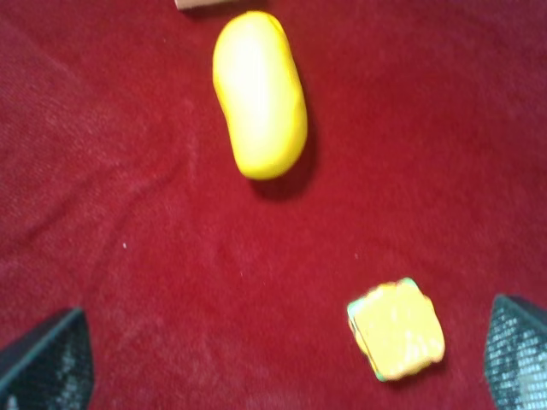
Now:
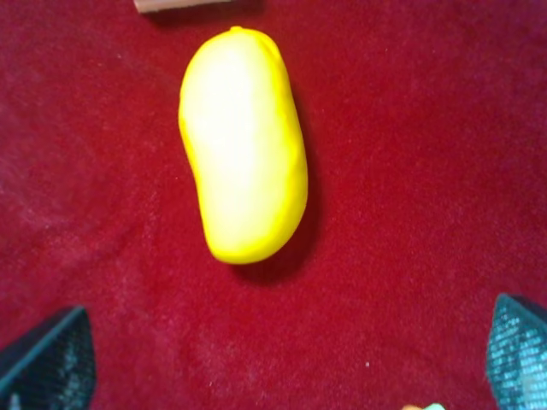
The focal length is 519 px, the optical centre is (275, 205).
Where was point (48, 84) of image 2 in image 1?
[113, 62]
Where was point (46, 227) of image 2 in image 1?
[116, 164]
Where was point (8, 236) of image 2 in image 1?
[87, 172]
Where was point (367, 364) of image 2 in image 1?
[356, 256]
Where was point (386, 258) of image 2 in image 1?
[367, 179]
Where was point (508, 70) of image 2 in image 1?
[451, 41]
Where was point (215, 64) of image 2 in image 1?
[239, 36]
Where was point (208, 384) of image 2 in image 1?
[240, 274]
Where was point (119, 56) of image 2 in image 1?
[164, 41]
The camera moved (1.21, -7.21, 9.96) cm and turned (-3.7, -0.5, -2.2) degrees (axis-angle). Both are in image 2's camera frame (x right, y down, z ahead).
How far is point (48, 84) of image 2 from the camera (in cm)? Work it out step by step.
Same point in image 1: (113, 62)
Lens distortion: small
Corrected for the turn = (113, 62) rotated by (3.7, 0.5, 2.2) degrees = (121, 19)
Disparity in x = 121 - 48 = 73 px
Pixels from centre = 121 - 275 = -154 px
Depth = (focal length × move right - pixels from centre × move ahead) / disparity = (519 × 1.21 - (-154) × 9.96) / 73 = (627.99 - (-1533.84)) / 73 = 2161.83 / 73 = 29.6 cm
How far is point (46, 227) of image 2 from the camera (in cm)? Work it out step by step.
Same point in image 1: (116, 164)
Lens distortion: small
Corrected for the turn = (116, 164) rotated by (3.7, 0.5, 2.2) degrees = (122, 124)
Disparity in y = 124 - 227 = -103 px
Pixels from centre = 124 - 205 = -81 px
Depth = (focal length × move down - pixels from centre × move ahead) / disparity = (519 × (-7.21) - (-81) × 9.96) / (-103) = (-3741.99 - (-806.76)) / (-103) = -2935.23 / (-103) = 28.5 cm
